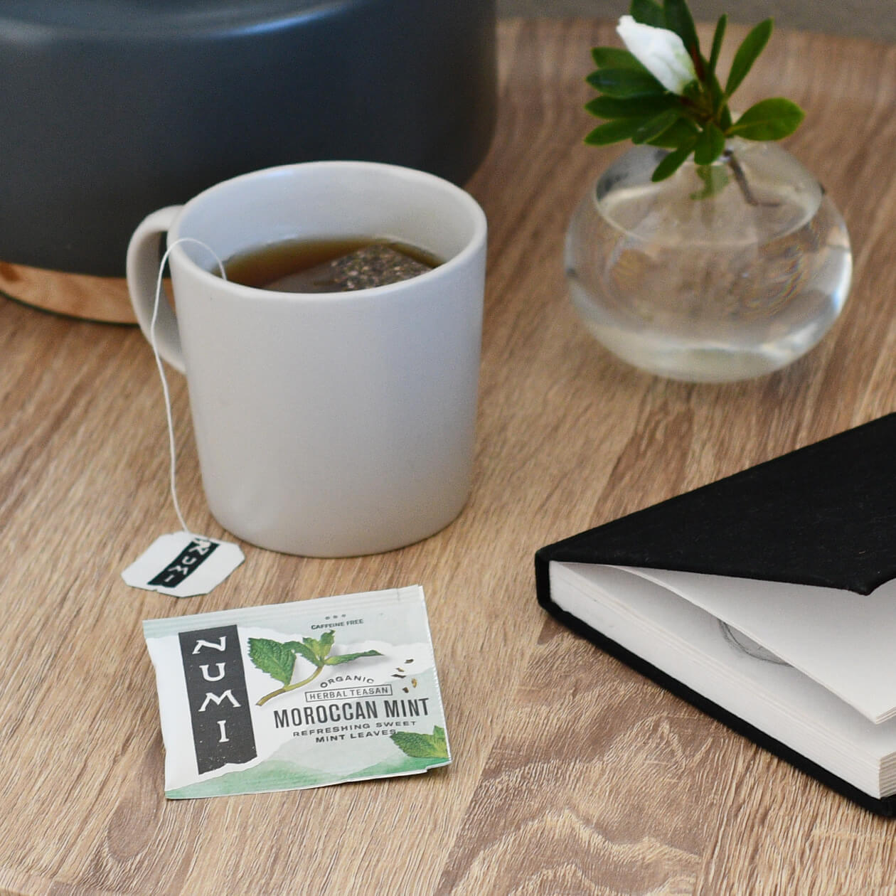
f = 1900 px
How far does the numi tea packet at (296, 695) extend at its longest? 73 millimetres
In the real world, how long is the tea bag paper tag at (183, 564)? 35 millimetres
More than 110 millimetres wide: is that true of the glass bulb vase at (708, 264)? Answer yes or no. no
How far is the tea bag paper tag at (183, 564) to the white ceramic mug at (323, 360)? 82 millimetres
Would the white ceramic mug at (323, 360) go between two walls 100 millimetres apart? Answer yes or no. yes
What is the depth value of the white ceramic mug at (323, 360)? 505 millimetres
